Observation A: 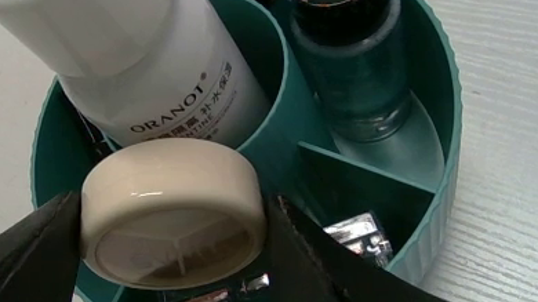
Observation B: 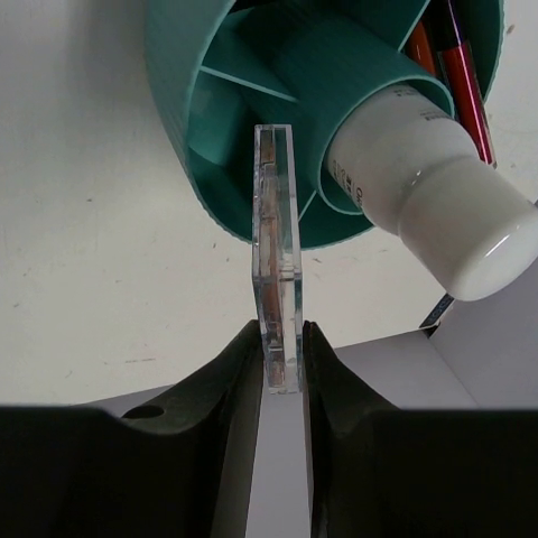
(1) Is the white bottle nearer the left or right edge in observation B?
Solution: Right
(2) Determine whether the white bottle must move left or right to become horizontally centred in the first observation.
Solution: Right
